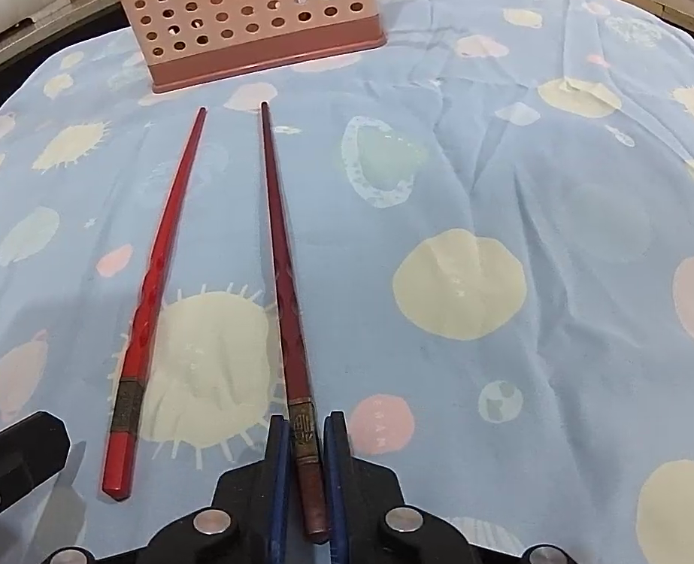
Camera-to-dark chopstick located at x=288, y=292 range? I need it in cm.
16.1
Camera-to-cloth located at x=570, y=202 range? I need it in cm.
17.8
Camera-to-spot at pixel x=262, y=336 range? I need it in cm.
15.3
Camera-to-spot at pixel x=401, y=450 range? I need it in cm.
12.2
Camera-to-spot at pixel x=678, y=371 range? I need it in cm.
12.3
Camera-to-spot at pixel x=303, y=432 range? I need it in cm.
12.4
